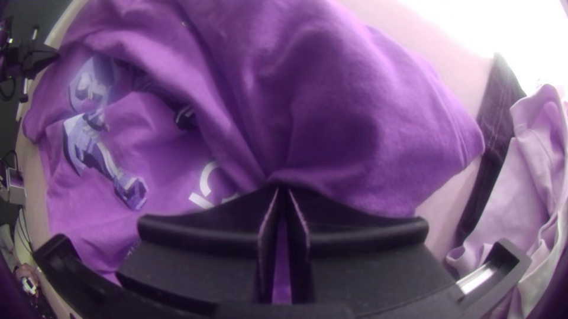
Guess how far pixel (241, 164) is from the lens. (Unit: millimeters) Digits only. 105
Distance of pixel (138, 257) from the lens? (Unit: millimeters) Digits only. 30
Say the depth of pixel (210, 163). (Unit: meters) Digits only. 0.109
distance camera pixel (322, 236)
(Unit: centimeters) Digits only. 3.7
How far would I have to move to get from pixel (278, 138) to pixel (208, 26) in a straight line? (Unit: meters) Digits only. 0.085
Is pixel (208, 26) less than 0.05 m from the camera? Nope
